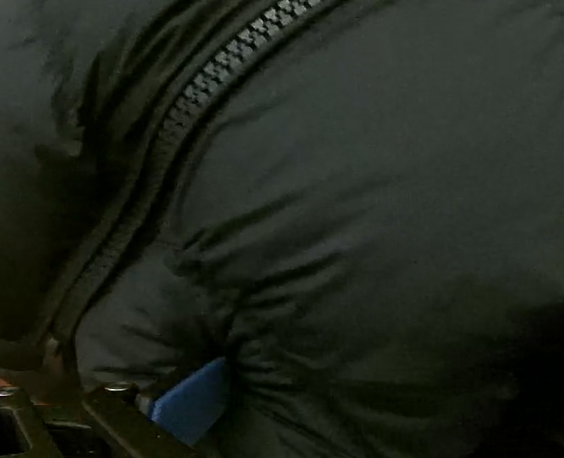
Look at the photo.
pixel [30, 422] camera distance (meters):
0.083
pixel [61, 413] camera distance (meters):
0.093
pixel [21, 419] camera distance (meters):
0.084
